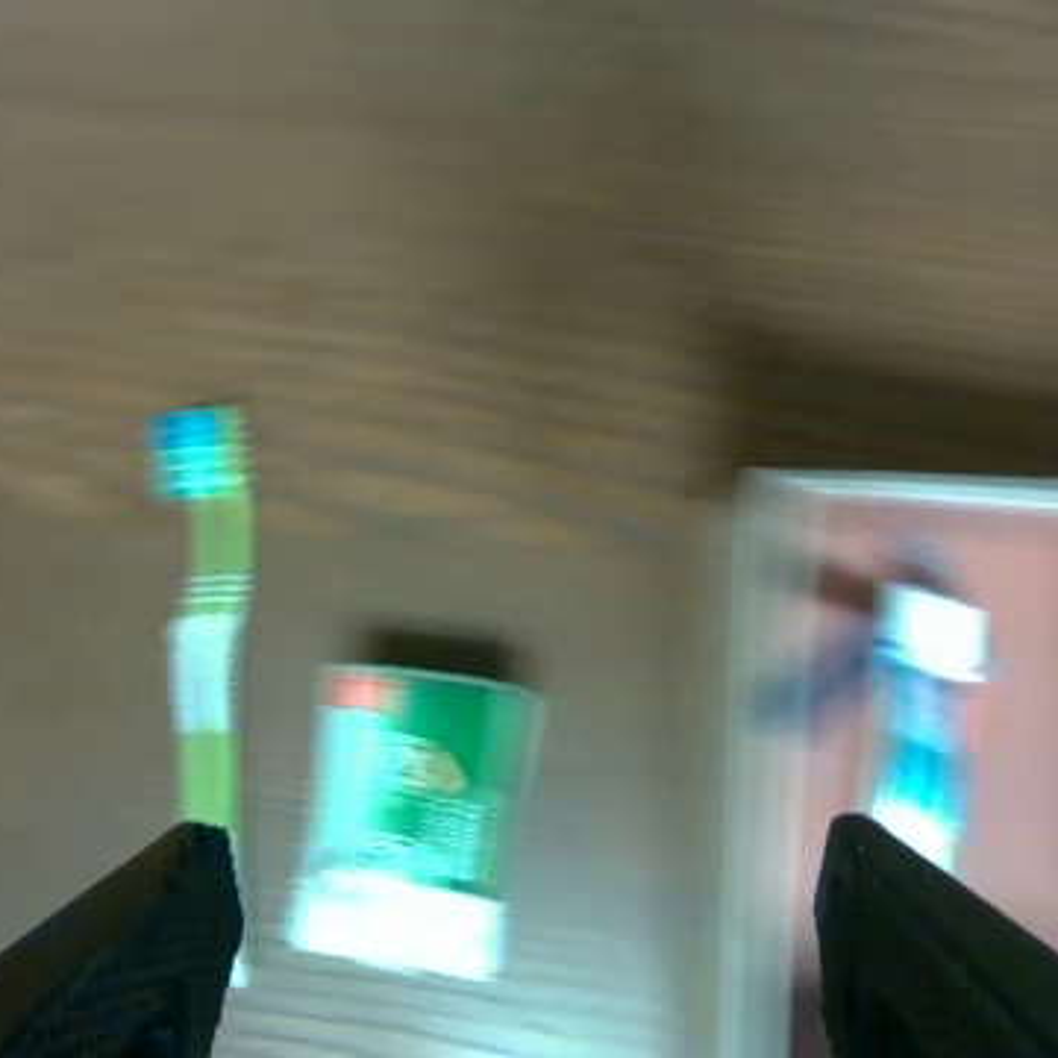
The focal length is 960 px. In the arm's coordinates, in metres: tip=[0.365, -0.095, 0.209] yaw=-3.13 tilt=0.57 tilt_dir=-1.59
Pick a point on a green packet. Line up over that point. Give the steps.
Green packet: at (427, 736)
Spot straight below the gripper: (488, 716)
Gap right in the image: about -0.018 m
Gap up in the image: about -0.006 m
Image right, in the arm's axes = (cos(yaw), sin(yaw)) = (cos(-3.13), sin(-3.13)) = (-1.000, -0.012)
Image up, in the arm's axes = (-sin(yaw), cos(yaw)) = (0.012, -1.000)
Move = gap right * image right + gap up * image up = -0.018 * (-1.000, -0.012) + (-0.006) * (0.012, -1.000) = (0.018, 0.006) m
New position = tip + move = (0.365, -0.095) + (0.018, 0.006) = (0.383, -0.089) m
Distance to move = sqrt(0.018^2 + 0.006^2) = 0.019 m
Already lined up (within 0.02 m)? 0.019 < 0.02, so yes
